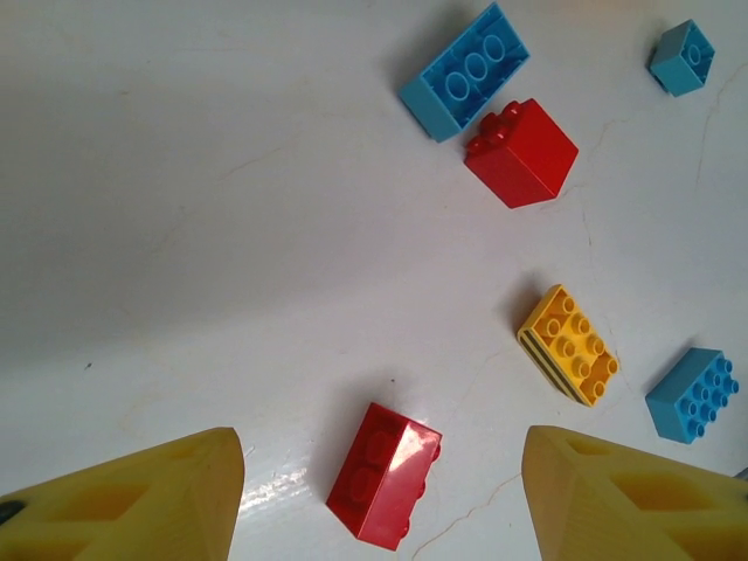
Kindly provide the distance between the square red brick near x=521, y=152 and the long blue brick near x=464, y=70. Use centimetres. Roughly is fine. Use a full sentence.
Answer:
A straight line from the square red brick near x=521, y=152 to the long blue brick near x=464, y=70 would be 5 centimetres long.
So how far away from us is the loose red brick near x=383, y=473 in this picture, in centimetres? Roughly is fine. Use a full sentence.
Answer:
The distance between the lens and the loose red brick near x=383, y=473 is 18 centimetres.
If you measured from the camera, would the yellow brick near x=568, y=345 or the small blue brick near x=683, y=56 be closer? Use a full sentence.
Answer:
Of the small blue brick near x=683, y=56 and the yellow brick near x=568, y=345, the one nearer the lens is the yellow brick.
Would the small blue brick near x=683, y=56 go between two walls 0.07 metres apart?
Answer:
yes
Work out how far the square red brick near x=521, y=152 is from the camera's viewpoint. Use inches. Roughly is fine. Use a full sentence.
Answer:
The square red brick near x=521, y=152 sits 8 inches from the camera.
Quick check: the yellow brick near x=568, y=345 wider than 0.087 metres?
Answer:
no
